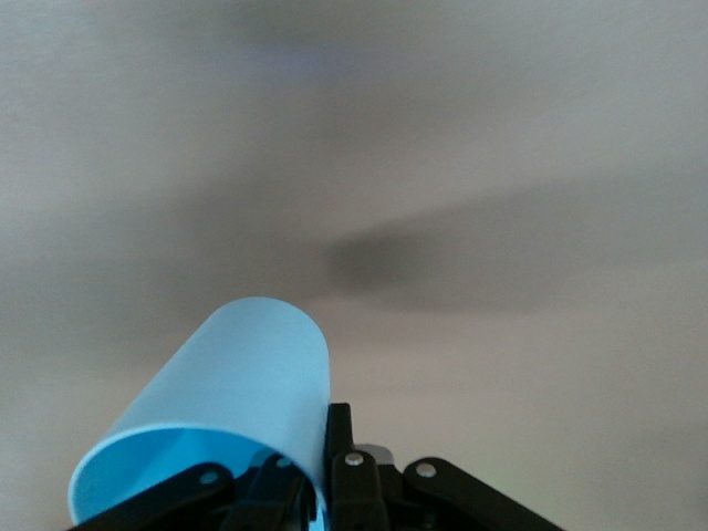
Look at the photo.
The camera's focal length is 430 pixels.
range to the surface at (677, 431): 11.2 in
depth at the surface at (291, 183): 8.2 in
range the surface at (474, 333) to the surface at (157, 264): 7.4 in
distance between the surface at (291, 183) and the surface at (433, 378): 6.2 in
